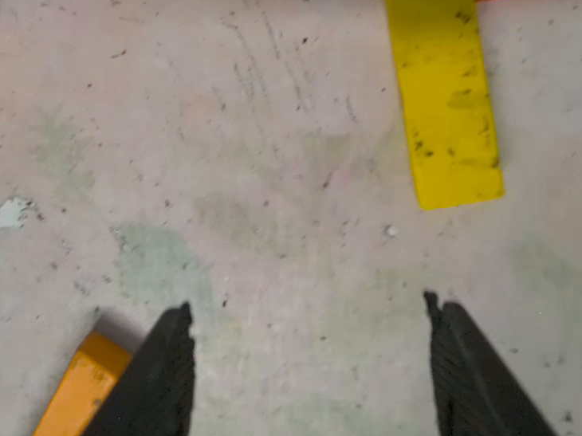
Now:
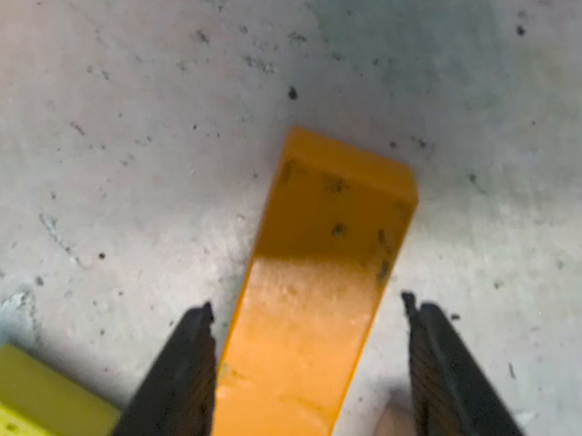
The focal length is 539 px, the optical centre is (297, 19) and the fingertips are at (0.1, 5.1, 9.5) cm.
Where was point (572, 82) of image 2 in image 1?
[247, 338]
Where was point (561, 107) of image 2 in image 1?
[240, 351]
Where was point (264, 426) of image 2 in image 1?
out of view
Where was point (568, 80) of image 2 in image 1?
[245, 337]
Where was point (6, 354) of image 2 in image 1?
out of view
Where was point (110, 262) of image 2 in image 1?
out of view
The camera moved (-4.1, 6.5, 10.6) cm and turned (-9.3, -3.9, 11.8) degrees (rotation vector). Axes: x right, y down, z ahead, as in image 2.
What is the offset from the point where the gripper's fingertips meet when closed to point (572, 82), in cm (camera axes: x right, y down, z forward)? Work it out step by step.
In image 1: (247, 338)
Lens distortion: small
With the camera's turn undone = (247, 338) rotated by (9.3, 3.9, -11.8) degrees = (339, 229)
Disparity in x = 339 - 572 = -233 px
Pixels from centre = 339 - 297 = 42 px
Depth = (focal length * move right - pixels from centre * move ahead) / disparity = (539 * (-4.1) - 42 * 10.6) / (-233) = (-2209.9 - 445.2) / (-233) = -2655.1 / (-233) = 11.4 cm
Right of the camera = (x - centre x) * depth / focal length = (572 - 297) * 11.4 / 539 = 5.8 cm
Down from the camera = (y - centre y) * depth / focal length = (82 - 19) * 11.4 / 539 = 1.3 cm
From the fingertips = (right, down, depth) - fingertips = (5.8, 1.3, 11.4) - (0.1, 5.1, 9.5) = (5.7, -3.8, 1.9) cm
Would the fingertips close on that exact spot? no
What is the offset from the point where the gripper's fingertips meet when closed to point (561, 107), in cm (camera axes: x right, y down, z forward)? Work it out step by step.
In image 1: (240, 351)
Lens distortion: small
With the camera's turn undone = (240, 351) rotated by (9.3, 3.9, -11.8) degrees = (335, 241)
Disparity in x = 335 - 561 = -226 px
Pixels from centre = 335 - 297 = 38 px
Depth = (focal length * move right - pixels from centre * move ahead) / disparity = (539 * (-4.1) - 38 * 10.6) / (-226) = (-2209.9 - 402.8) / (-226) = -2612.7 / (-226) = 11.6 cm
Right of the camera ≈ 5.6 cm
Down from the camera ≈ 1.7 cm
From the fingertips = (right, down, depth) - fingertips = (5.6, 1.7, 11.6) - (0.1, 5.1, 9.5) = (5.5, -3.4, 2.1) cm
Would the fingertips close on that exact spot? no
